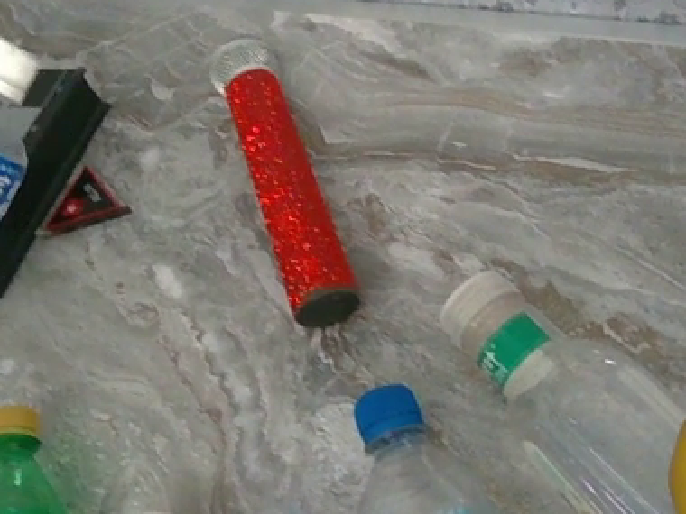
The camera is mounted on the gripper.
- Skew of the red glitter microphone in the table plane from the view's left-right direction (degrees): 71 degrees
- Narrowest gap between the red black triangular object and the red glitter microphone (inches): 3.6in
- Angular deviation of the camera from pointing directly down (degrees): 34 degrees
